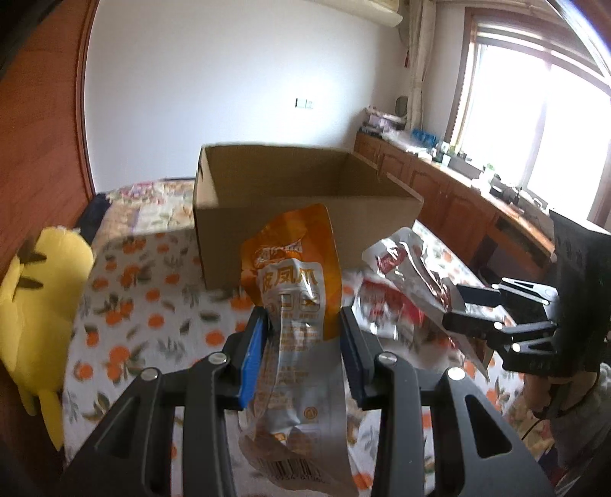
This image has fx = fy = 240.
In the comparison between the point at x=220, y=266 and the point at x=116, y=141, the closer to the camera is the point at x=220, y=266.
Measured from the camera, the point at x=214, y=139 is 1686 millimeters away.
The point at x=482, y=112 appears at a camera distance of 1268 millimeters.
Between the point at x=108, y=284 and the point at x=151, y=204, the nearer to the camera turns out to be the point at x=108, y=284.
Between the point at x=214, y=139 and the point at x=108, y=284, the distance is 1807 millimeters.
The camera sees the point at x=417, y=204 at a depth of 307 millimeters.
